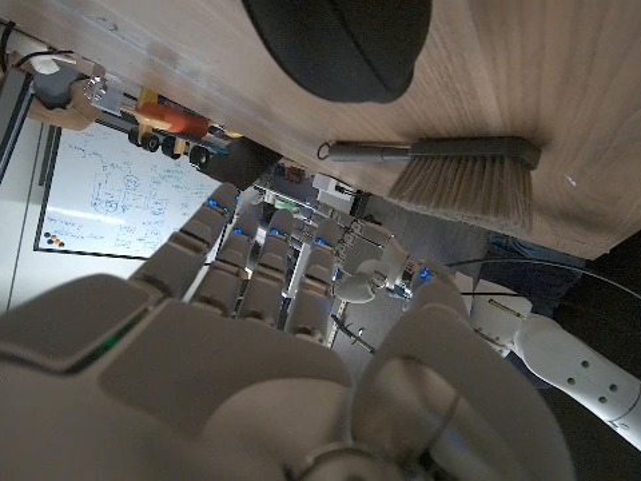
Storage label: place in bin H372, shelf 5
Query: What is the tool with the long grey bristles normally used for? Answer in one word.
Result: Sweeping
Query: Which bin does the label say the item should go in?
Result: The label says it should go in bin H372.
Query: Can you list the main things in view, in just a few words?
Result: Robot hand, brush, wooden surface, toy vehicle, whiteboard, dark rounded object
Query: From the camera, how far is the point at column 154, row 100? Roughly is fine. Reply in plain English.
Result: The depth is 68 cm.
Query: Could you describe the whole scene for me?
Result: A pale robotic hand with small blue lights on its fingers reaches out beside a wooden surface, and the view is tilted. A grey bristled item and a dark rounded object lie on the wood, with a colourful toy-like vehicle further along. Behind them is a board covered in handwriting, along with cables and other equipment.
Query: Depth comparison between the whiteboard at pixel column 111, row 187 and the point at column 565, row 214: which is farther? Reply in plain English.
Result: Probably the whiteboard at pixel column 111, row 187.
